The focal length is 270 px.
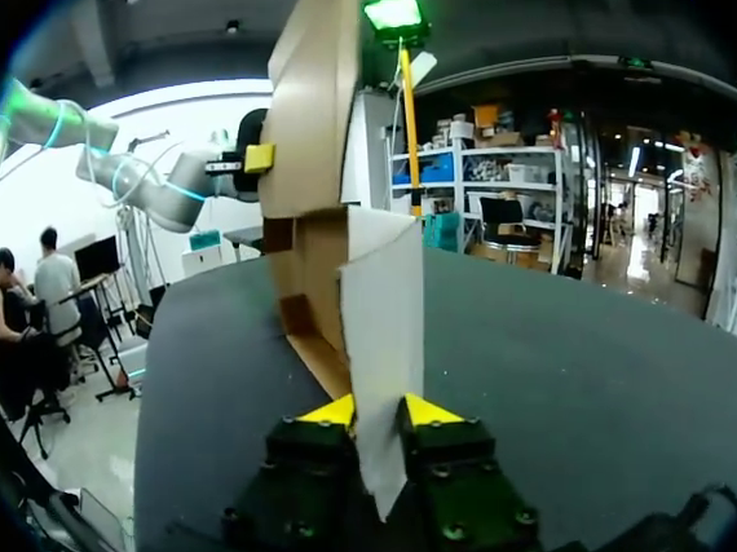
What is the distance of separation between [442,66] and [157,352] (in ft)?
12.769

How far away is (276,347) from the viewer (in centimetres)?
28.8

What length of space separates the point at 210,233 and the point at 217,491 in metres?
2.899

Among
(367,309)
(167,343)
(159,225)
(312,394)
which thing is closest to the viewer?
(367,309)

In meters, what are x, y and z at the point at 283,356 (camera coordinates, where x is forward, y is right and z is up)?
(0.269, -0.091, -0.084)

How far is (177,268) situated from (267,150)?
3.022 m

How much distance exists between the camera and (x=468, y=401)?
185mm

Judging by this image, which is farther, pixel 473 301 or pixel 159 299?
pixel 159 299

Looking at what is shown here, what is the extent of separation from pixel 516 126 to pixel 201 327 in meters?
2.814

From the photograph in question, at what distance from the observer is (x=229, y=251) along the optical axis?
2.703 m

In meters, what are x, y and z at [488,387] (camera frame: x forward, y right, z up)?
(0.197, 0.100, -0.092)

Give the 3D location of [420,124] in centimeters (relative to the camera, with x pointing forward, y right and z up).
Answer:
(343.4, 73.3, 219.8)

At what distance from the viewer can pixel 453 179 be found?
282.5cm

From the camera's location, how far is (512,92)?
7.589 ft

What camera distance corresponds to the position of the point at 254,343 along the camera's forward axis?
0.979ft

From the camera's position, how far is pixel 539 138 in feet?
6.159

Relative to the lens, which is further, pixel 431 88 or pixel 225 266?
pixel 431 88

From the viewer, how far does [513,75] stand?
2.197 metres

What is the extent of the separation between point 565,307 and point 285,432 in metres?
0.408

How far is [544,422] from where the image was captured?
0.479 feet

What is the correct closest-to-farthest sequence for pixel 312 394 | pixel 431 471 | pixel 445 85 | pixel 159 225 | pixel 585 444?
pixel 431 471
pixel 585 444
pixel 312 394
pixel 159 225
pixel 445 85

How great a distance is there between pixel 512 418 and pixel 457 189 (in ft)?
9.819

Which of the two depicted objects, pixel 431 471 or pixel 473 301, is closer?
pixel 431 471
